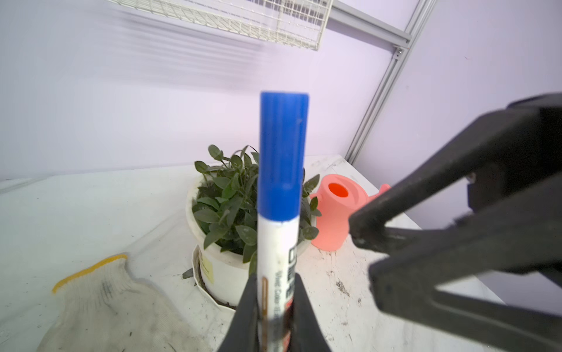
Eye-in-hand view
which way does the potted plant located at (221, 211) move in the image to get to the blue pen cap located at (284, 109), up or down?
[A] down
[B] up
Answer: B
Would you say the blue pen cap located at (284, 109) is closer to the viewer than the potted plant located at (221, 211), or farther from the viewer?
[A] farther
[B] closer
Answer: B
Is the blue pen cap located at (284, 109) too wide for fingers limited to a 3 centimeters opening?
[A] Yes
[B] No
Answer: B
